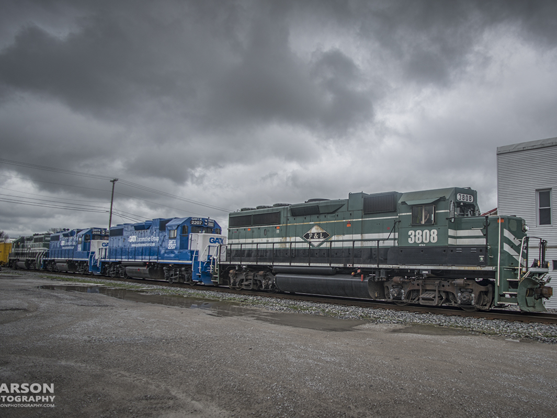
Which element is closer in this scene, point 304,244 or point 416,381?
point 416,381

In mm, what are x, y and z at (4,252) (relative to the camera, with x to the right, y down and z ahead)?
(-33729, 5440, 44009)

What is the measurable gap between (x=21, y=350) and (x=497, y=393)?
674cm

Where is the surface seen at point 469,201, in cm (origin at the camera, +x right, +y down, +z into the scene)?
(617, -23, 1178)

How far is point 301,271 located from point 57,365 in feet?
34.4

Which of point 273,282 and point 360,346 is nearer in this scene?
point 360,346

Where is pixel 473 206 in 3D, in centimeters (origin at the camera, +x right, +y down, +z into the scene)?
(636, -6, 1191)

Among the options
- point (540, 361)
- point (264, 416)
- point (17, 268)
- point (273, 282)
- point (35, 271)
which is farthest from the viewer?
point (17, 268)

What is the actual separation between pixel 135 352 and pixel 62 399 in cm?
178

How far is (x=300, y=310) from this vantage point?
436 inches

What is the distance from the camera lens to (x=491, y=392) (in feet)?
14.5

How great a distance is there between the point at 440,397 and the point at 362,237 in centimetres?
950

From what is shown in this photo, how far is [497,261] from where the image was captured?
34.6ft

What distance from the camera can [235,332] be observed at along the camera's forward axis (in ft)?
24.2

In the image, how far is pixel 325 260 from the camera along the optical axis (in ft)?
46.9

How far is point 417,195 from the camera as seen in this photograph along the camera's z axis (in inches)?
486

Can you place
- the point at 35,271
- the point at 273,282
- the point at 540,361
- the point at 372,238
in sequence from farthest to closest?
the point at 35,271 > the point at 273,282 > the point at 372,238 > the point at 540,361

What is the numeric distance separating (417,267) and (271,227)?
23.3ft

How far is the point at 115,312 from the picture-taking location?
9.66 metres

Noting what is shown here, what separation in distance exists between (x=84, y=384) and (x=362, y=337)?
5.05 metres

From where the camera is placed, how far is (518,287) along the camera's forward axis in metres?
10.1

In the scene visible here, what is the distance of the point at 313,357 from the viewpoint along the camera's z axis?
566 centimetres

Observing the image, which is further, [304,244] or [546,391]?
[304,244]
